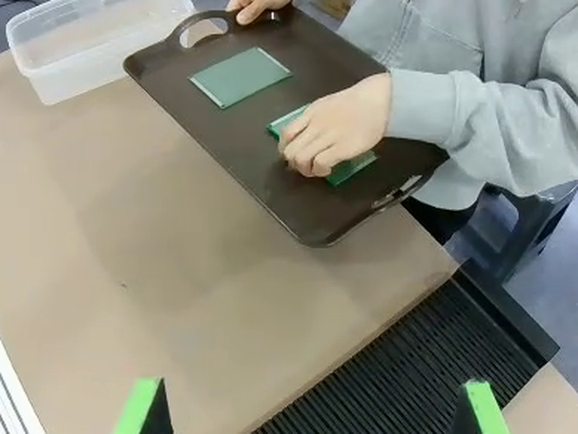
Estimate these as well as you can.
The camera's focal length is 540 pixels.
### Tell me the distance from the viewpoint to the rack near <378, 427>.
It's roughly 58.8 cm from the lens.

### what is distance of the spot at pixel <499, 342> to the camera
It's roughly 65.7 cm from the lens.

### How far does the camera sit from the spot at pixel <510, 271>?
The depth is 164.6 cm.

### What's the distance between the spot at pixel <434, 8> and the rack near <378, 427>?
About 52.0 cm, straight-line.

